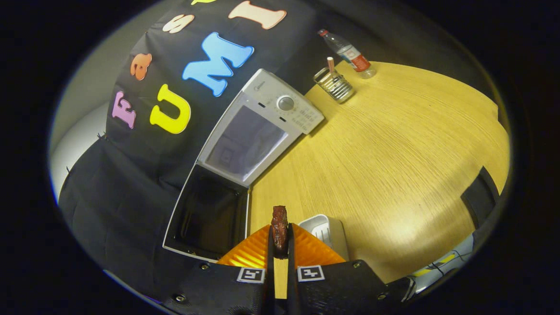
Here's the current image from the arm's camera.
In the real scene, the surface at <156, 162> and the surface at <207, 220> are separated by 90.6 centimeters, point to point.
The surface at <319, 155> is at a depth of 37.5 centimeters.
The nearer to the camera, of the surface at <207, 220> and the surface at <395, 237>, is the surface at <395, 237>.
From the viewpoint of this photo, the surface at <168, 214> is 81.8 centimeters away.
